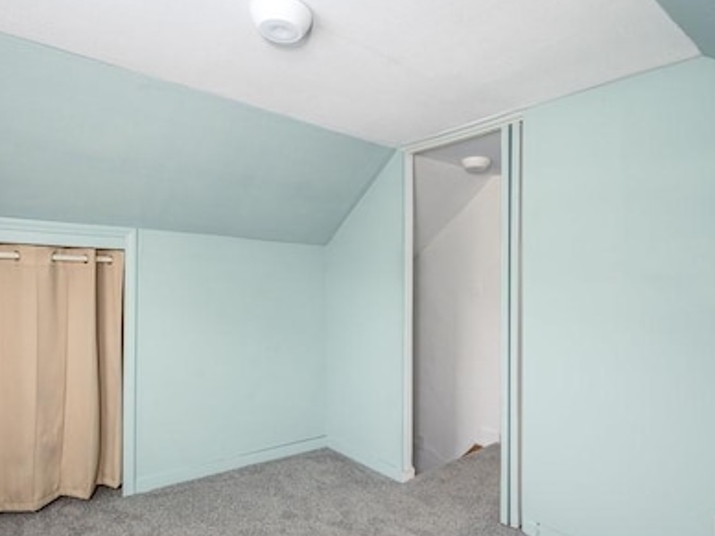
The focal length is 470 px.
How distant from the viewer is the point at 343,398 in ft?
10.1

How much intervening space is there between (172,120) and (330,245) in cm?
144

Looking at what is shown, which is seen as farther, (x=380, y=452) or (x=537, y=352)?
(x=380, y=452)

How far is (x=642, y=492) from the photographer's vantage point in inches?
66.7

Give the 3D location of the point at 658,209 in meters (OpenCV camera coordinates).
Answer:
(1.11, -0.21, 1.72)

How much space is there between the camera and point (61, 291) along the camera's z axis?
2387 millimetres

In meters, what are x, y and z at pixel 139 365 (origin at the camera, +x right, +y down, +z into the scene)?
(-1.17, 0.53, 2.49)

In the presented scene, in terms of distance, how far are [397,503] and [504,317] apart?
1116mm

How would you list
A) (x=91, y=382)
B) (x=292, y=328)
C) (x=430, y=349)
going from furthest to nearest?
(x=430, y=349) → (x=292, y=328) → (x=91, y=382)

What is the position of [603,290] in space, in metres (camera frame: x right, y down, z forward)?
(0.99, 0.09, 1.84)

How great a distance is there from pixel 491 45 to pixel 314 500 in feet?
7.30

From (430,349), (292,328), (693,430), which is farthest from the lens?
(430,349)

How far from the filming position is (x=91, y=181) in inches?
85.8

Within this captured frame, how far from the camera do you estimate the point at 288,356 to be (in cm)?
306

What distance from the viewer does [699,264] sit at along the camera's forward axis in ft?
5.29

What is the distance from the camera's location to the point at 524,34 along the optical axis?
153 cm

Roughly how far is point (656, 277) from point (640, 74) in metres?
0.76

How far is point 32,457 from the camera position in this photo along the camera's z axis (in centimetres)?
225

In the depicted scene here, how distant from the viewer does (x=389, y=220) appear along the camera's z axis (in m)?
2.81

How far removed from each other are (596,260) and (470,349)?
5.82 feet

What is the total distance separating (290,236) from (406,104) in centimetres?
127

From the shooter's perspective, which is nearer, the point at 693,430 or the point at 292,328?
the point at 693,430
